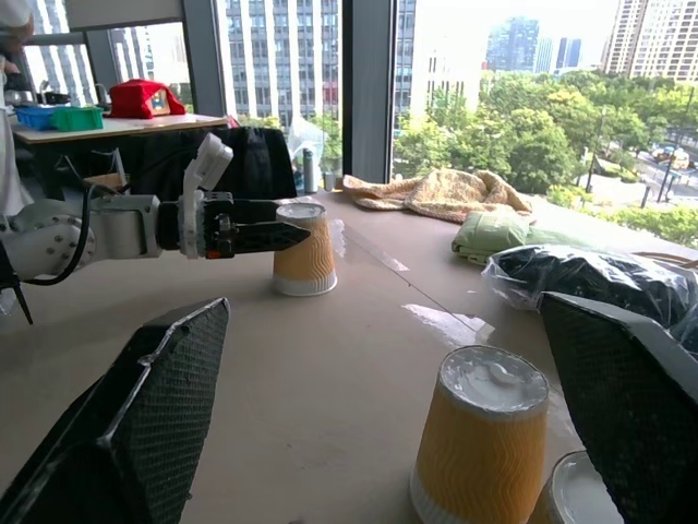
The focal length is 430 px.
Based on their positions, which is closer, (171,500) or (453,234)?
(171,500)

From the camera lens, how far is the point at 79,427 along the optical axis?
2.32 inches

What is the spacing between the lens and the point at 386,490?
0.238 meters

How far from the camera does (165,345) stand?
0.072 m

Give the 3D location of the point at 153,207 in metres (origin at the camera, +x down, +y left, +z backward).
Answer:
(-0.051, 0.179, -0.402)

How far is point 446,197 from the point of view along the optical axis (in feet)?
2.439

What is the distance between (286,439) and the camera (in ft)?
0.915

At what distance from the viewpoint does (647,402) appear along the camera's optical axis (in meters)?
0.068

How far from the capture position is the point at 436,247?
554 mm

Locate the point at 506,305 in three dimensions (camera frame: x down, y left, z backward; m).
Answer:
(0.042, -0.160, -0.424)

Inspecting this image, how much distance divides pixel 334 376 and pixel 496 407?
0.522 ft

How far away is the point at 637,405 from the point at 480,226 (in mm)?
505

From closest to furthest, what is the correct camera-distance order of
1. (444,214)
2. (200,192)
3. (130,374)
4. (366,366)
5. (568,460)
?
(130,374)
(568,460)
(366,366)
(200,192)
(444,214)

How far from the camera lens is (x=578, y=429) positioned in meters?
0.087

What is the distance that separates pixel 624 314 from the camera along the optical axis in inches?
3.09

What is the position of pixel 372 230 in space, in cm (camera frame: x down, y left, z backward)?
(-4.4, -4.0, -61.1)

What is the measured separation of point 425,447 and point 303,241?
0.847ft

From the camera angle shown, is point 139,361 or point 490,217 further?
point 490,217

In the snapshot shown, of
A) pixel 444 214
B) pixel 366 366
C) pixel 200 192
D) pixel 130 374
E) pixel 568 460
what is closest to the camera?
pixel 130 374

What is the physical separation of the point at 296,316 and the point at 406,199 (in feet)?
1.321

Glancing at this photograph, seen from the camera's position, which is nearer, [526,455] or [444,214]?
[526,455]

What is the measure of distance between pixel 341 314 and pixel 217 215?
0.500 ft

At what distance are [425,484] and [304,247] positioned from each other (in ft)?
0.876
